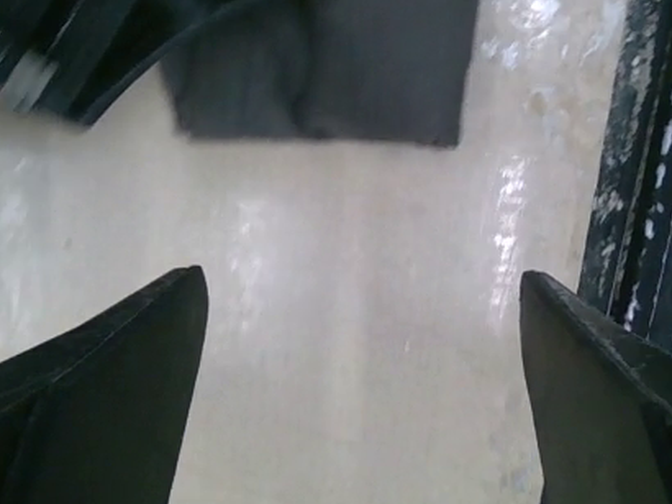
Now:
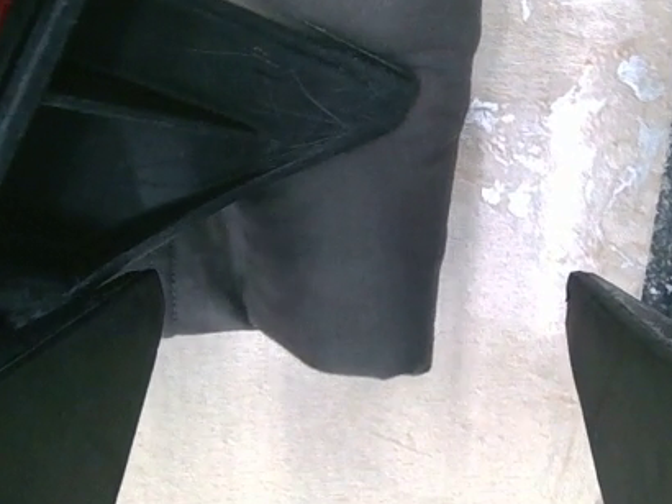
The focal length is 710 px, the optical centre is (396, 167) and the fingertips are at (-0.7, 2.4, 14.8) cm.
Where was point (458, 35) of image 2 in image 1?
out of view
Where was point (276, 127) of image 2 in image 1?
out of view
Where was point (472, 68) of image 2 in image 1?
out of view
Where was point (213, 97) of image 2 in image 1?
out of view
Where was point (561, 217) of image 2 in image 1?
[542, 72]
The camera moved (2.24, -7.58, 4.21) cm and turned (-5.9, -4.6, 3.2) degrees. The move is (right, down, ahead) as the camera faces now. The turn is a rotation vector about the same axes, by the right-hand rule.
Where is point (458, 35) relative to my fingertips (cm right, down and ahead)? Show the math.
Match in image 1: out of view, so can't triangulate
Depth ≈ 16.1 cm
Right of the camera = (x - centre x) · depth / focal length = (458 - 396) · 16.1 / 710 = 1.4 cm
Down from the camera = (y - centre y) · depth / focal length = (35 - 167) · 16.1 / 710 = -3.0 cm
From the fingertips = (right, down, depth) - fingertips = (1.4, -3.0, 16.1) - (-0.7, 2.4, 14.8) = (2.1, -5.4, 1.3) cm
Would the fingertips close on that exact spot? no
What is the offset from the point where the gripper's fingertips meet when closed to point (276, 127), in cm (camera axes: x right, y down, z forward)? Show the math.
Match in image 1: out of view, so can't triangulate
Depth ≈ 14.3 cm
Right of the camera = (x - centre x) · depth / focal length = (276 - 396) · 14.3 / 710 = -2.4 cm
Down from the camera = (y - centre y) · depth / focal length = (127 - 167) · 14.3 / 710 = -0.8 cm
From the fingertips = (right, down, depth) - fingertips = (-2.4, -0.8, 14.3) - (-0.7, 2.4, 14.8) = (-1.7, -3.2, -0.5) cm
Would the fingertips close on that exact spot? no
